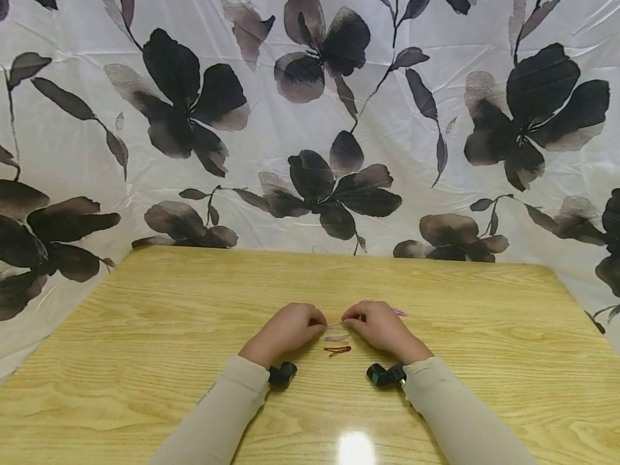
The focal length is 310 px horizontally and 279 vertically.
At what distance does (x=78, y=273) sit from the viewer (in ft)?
2.14

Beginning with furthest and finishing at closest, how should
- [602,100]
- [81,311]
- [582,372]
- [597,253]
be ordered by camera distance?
[81,311] > [597,253] > [582,372] > [602,100]

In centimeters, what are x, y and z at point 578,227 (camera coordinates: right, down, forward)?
(51.2, -1.0, 55.5)

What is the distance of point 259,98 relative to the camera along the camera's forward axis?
1.779 feet

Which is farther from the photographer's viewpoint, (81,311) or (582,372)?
(81,311)

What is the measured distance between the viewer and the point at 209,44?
50.1cm

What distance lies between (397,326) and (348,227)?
278mm

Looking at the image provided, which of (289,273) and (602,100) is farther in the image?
(289,273)

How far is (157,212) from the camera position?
0.76m

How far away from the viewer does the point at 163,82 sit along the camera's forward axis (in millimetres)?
567

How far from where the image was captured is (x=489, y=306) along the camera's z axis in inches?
23.73

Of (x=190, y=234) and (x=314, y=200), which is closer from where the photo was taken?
(x=314, y=200)

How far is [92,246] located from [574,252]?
980mm

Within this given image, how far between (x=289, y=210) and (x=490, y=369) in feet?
1.64

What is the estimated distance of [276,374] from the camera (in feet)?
1.55

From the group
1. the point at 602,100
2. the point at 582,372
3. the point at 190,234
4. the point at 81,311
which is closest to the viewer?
the point at 602,100

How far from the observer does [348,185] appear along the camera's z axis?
2.065 ft

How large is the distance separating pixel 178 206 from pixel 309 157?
34.1 centimetres

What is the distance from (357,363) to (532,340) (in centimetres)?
32.7

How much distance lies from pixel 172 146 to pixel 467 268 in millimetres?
699

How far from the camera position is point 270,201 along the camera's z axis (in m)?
0.68

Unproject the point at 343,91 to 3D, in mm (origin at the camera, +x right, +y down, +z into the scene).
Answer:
(55, -256, 507)

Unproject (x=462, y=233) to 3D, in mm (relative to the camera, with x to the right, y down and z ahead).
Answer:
(334, 2, 658)
